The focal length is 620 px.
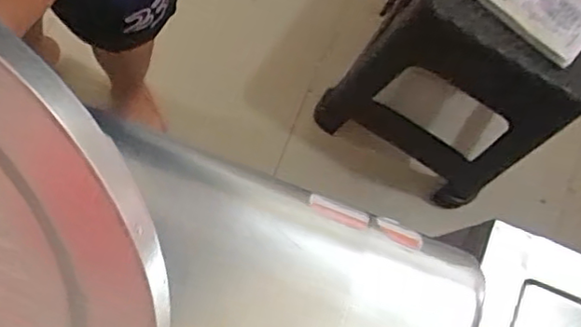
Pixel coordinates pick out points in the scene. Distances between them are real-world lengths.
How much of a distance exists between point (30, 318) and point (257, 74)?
1213 millimetres

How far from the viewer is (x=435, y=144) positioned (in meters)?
1.437

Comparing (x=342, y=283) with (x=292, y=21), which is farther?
(x=292, y=21)

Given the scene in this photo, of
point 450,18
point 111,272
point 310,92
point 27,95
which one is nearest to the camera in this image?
point 27,95

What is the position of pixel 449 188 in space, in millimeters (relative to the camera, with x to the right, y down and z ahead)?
(339, 54, 1422)

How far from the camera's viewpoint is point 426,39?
3.260ft

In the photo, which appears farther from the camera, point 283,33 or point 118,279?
point 283,33

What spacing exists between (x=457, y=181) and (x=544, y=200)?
314 millimetres

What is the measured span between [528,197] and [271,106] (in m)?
0.661

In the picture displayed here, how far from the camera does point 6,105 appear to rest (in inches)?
9.04

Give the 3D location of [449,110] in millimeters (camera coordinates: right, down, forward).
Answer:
(374, -129, 1562)

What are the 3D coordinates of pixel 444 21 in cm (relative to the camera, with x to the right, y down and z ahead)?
(23.0, -21.7, 98.5)

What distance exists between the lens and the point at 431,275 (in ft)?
1.291

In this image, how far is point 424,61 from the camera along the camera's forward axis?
3.335 feet

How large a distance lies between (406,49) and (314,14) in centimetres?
52.6

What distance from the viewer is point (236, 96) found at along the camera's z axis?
1.457 m

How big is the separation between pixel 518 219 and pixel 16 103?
58.18 inches

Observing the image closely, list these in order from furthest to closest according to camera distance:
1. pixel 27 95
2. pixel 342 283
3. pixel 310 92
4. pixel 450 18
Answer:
pixel 310 92 → pixel 450 18 → pixel 342 283 → pixel 27 95

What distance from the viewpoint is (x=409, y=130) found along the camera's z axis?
146.2cm

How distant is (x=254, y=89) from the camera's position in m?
1.458

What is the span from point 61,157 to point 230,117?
3.983 ft

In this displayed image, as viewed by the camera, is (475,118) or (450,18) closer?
(450,18)

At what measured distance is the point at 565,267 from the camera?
23.25 inches
